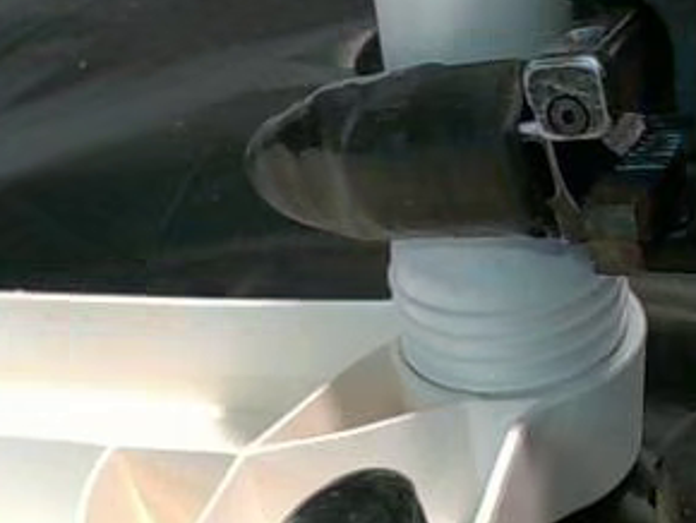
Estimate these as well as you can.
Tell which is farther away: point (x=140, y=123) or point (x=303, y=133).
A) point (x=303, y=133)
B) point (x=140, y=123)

B)

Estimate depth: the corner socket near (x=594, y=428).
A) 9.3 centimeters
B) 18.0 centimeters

B)

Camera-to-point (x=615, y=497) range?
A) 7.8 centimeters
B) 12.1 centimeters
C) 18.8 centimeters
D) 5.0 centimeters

C)

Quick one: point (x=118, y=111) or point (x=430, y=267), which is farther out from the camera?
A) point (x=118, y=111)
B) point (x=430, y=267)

A)

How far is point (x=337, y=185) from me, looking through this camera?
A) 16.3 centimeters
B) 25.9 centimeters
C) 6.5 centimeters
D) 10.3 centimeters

A)

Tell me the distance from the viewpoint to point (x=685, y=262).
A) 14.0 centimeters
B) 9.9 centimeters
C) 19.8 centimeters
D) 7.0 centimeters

A)

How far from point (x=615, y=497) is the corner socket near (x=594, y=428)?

1.9 centimeters

